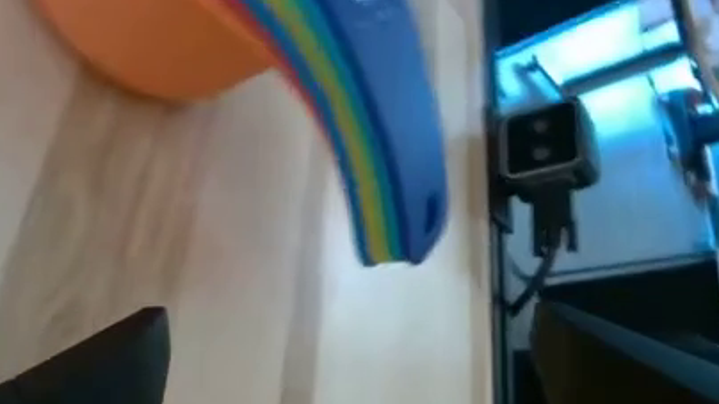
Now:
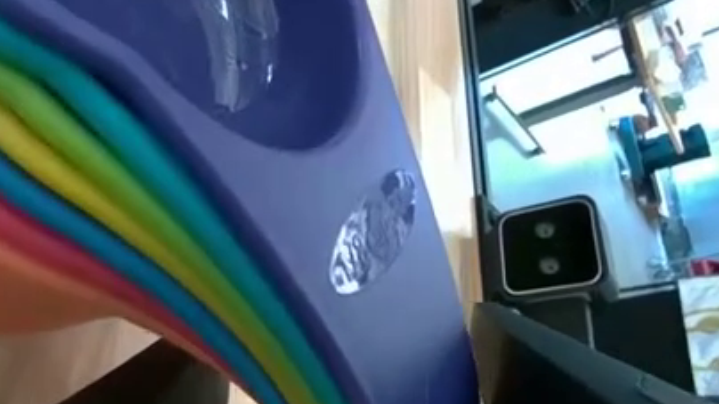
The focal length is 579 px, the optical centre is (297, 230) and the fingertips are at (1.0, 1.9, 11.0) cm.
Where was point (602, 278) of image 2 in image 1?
[581, 160]
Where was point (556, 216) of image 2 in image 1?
[550, 115]
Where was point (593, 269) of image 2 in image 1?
[574, 153]
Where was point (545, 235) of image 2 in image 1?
[540, 130]
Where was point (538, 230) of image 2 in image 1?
[535, 126]
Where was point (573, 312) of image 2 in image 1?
[560, 193]
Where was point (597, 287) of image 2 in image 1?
[578, 167]
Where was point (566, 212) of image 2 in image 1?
[558, 112]
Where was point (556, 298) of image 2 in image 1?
[546, 180]
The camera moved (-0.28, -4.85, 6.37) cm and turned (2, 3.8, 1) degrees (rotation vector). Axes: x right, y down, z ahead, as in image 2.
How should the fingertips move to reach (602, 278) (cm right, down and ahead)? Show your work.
Same point in image 1: (581, 160)
Lens distortion: small
Corrected for the turn = (581, 160) rotated by (-2, -3.8, -1) degrees = (533, 178)
Disparity in y = 178 - 278 = -100 px
Pixels from centre = 178 - 230 = -52 px
Depth = (focal length * move down - pixels from centre * move ahead) / disparity = (579 * (-4.85) - (-52) * 6.37) / (-100) = (-2808.15 - (-331.24)) / (-100) = -2476.91 / (-100) = 24.8 cm
Right of the camera = (x - centre x) * depth / focal length = (602 - 297) * 24.8 / 579 = 13.1 cm
Down from the camera = (y - centre y) * depth / focal length = (278 - 230) * 24.8 / 579 = 2.1 cm
Offset = (right, down, depth) - fingertips = (13.1, 2.1, 24.8) - (1.0, 1.9, 11.0) = (12.1, 0.2, 13.8) cm
Between the fingers? no
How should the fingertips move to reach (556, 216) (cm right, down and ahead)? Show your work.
Same point in image 1: (550, 115)
Lens distortion: small
Corrected for the turn = (550, 115) rotated by (-2, -3.8, -1) degrees = (502, 135)
Disparity in y = 135 - 216 = -81 px
Pixels from centre = 135 - 230 = -95 px
Depth = (focal length * move down - pixels from centre * move ahead) / disparity = (579 * (-4.85) - (-95) * 6.37) / (-81) = (-2808.15 - (-605.15)) / (-81) = -2203 / (-81) = 27.2 cm
Right of the camera = (x - centre x) * depth / focal length = (556 - 297) * 27.2 / 579 = 12.2 cm
Down from the camera = (y - centre y) * depth / focal length = (216 - 230) * 27.2 / 579 = -0.7 cm
Offset = (right, down, depth) - fingertips = (12.2, -0.7, 27.2) - (1.0, 1.9, 11.0) = (11.2, -2.6, 16.2) cm
Between the fingers? no
